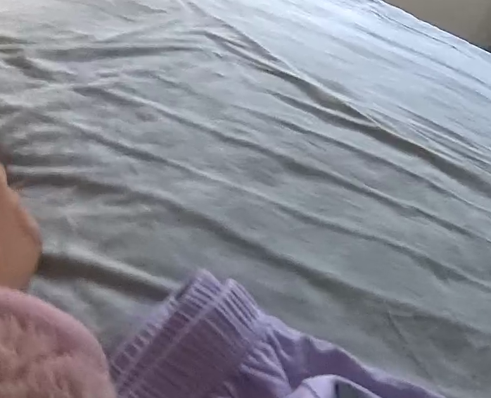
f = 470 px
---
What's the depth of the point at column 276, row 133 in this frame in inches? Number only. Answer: 15.5
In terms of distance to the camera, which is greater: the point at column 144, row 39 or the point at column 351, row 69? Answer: point at column 351, row 69
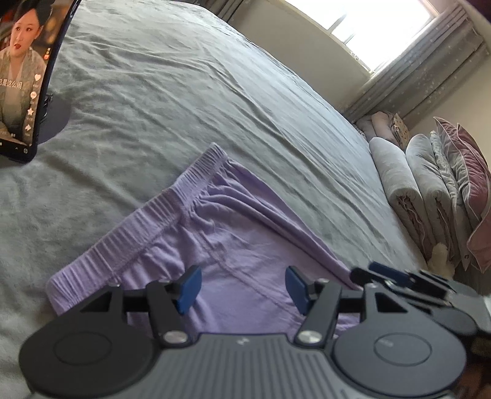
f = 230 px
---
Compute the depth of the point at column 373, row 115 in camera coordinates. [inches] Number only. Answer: 69.9
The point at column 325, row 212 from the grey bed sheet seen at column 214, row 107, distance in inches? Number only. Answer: 9.4
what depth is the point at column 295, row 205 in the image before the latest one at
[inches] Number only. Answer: 12.5
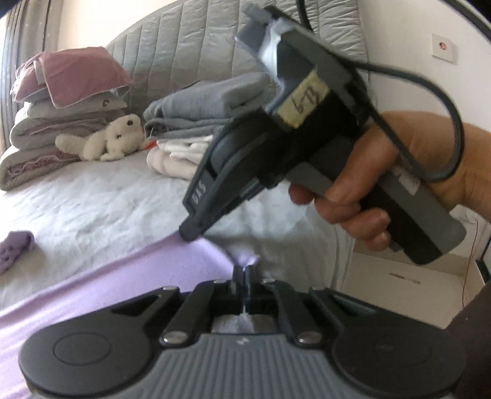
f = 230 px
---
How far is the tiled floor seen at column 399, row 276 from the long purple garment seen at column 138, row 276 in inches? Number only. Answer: 34.1
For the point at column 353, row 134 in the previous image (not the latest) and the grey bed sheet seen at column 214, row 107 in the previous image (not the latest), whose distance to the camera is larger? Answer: point at column 353, row 134 in the previous image (not the latest)
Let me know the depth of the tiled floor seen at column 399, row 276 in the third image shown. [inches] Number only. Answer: 27.2
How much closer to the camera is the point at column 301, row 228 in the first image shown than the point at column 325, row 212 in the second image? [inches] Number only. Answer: 1.9
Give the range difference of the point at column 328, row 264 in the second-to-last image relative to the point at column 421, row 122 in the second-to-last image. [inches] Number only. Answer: -59.6
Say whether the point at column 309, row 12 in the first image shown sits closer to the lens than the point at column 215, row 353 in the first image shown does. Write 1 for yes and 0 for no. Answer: 0
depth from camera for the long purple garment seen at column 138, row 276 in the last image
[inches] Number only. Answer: 6.6
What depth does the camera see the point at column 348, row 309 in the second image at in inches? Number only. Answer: 3.5
